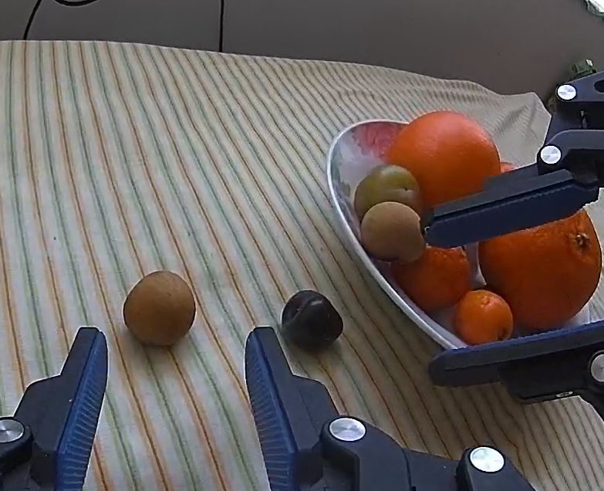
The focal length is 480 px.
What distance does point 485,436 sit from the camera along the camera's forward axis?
0.638ft

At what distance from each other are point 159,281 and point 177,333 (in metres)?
0.020

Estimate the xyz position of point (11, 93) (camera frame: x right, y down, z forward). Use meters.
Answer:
(-0.158, -0.086, 0.217)

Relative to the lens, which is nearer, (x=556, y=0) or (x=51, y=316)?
(x=51, y=316)

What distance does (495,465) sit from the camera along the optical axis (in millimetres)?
77

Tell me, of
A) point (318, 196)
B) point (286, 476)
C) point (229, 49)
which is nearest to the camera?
point (286, 476)

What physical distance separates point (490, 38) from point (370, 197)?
25.13 inches

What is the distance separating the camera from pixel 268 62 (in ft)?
1.141

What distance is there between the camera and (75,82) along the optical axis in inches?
9.65

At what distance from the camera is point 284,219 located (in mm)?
236

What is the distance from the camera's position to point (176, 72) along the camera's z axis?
11.37 inches

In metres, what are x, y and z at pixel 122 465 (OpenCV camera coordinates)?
(-0.052, 0.070, 0.130)

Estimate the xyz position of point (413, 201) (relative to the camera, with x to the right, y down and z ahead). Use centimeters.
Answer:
(5.1, -1.9, 21.3)

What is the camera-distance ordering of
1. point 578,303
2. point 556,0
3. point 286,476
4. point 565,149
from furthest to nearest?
point 556,0 > point 578,303 > point 565,149 > point 286,476

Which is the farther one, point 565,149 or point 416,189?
point 416,189

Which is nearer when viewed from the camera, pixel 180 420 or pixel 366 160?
pixel 180 420

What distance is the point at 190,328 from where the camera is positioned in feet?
0.582

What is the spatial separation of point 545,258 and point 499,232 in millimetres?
84

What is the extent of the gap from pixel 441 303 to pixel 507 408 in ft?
0.222

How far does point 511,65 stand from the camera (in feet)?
2.521

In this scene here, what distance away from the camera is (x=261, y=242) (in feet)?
0.721

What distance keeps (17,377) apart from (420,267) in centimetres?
16.3

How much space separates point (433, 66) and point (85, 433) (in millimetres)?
712
